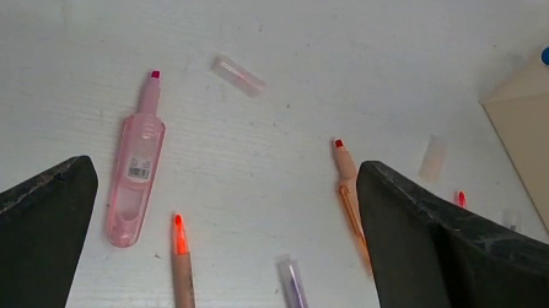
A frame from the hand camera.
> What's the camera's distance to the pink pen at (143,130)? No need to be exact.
Roughly 31 centimeters.
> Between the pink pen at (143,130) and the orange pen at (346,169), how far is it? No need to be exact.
Roughly 16 centimeters.
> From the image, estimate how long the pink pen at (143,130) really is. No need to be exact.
Roughly 12 centimeters.
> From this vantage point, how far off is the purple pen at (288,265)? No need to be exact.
Roughly 36 centimeters.
